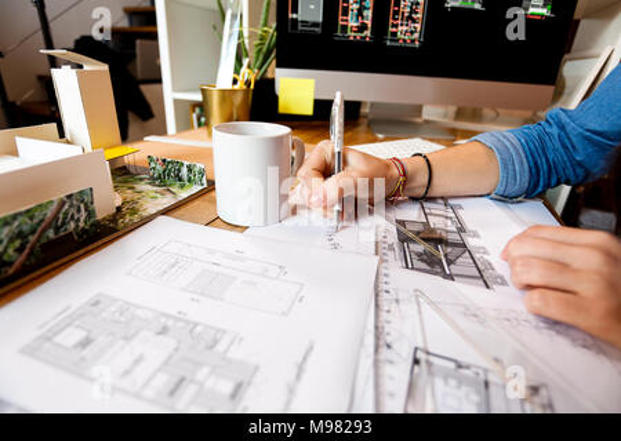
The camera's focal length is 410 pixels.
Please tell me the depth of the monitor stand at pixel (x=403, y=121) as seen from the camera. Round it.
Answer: 87 centimetres
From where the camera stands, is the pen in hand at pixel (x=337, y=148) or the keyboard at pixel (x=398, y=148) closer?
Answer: The pen in hand
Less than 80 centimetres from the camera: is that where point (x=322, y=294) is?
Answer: Yes
